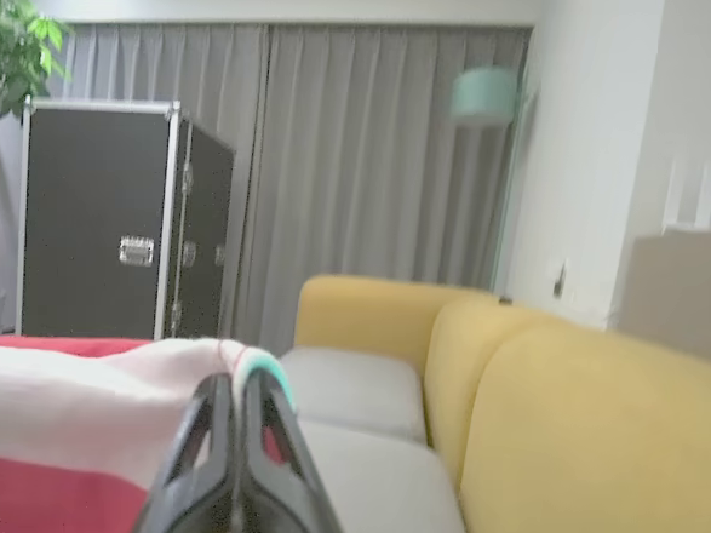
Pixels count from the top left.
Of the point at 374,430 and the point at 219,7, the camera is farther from the point at 219,7.
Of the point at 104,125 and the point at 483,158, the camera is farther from the point at 483,158.
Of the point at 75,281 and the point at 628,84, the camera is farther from the point at 75,281.
